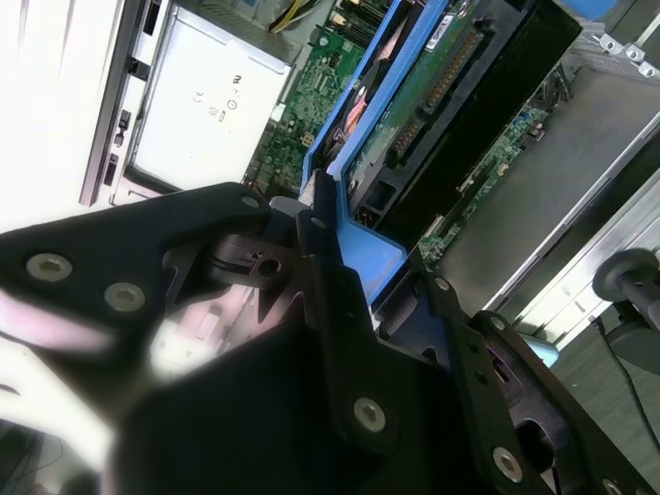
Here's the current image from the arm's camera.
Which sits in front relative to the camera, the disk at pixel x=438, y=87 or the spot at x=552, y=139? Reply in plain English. The disk at pixel x=438, y=87.
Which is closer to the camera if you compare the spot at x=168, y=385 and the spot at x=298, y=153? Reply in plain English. The spot at x=168, y=385 is in front.
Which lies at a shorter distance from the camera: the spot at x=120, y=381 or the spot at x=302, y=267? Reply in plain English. Pretty sure it's the spot at x=120, y=381.
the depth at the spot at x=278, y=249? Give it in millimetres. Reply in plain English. That's 106 millimetres.
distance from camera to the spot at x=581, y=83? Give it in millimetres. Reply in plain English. Depth: 393 millimetres.
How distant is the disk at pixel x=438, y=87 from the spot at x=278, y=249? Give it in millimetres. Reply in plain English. Close to 69 millimetres.
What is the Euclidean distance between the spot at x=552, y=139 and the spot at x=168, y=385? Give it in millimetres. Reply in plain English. 432 millimetres or so.
